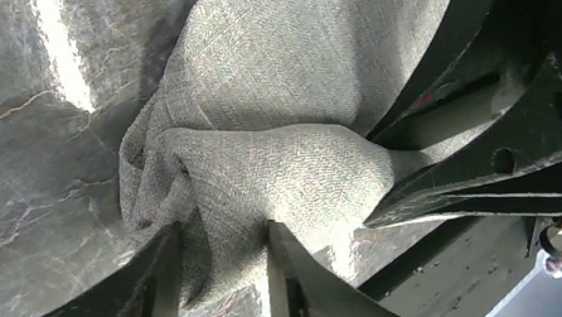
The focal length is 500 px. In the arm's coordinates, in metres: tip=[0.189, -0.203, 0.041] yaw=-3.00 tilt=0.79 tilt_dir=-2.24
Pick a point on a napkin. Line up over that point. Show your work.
Napkin: pixel (298, 34)
Where the gripper would land: (223, 235)
Gap right in the image ≈ 0.058 m
Gap up in the image ≈ 0.052 m
Image right, in the arm's axes = (cos(yaw), sin(yaw)) = (cos(-3.00), sin(-3.00)) = (-0.990, -0.141)
Image up, in the arm's axes = (-sin(yaw), cos(yaw)) = (0.141, -0.990)
Move = gap right · image right + gap up · image up = 0.058 · (-0.990, -0.141) + 0.052 · (0.141, -0.990) = (-0.050, -0.060) m
Goal = tip + move = (0.189, -0.203) + (-0.050, -0.060) = (0.139, -0.263) m
Length of the move = √((-0.050)² + (-0.060)²) = 0.078 m
Lined up to begin with (within 0.02 m)? 0.078 ≥ 0.02, so no
